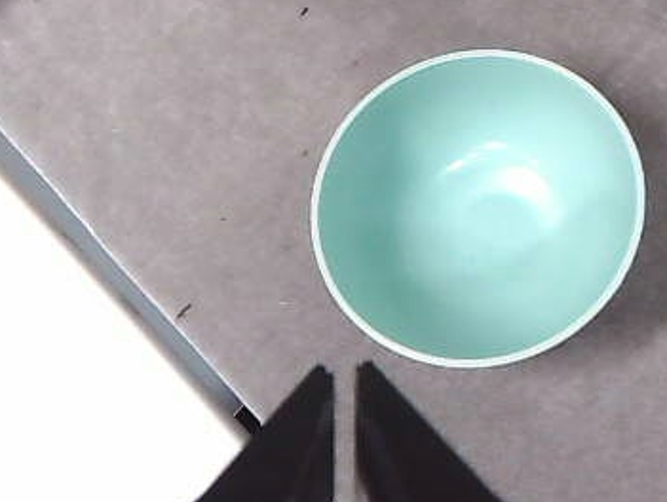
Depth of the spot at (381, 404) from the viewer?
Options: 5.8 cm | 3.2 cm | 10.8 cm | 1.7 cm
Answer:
10.8 cm
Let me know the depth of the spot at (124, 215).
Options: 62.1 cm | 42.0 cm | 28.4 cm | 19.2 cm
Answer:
42.0 cm
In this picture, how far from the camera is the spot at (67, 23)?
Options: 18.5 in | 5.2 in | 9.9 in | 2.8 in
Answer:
18.5 in
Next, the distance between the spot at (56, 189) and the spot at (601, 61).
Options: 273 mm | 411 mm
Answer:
273 mm
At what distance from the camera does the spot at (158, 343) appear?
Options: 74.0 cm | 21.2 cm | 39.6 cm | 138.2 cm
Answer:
39.6 cm
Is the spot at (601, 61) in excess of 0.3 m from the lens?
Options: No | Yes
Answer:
Yes
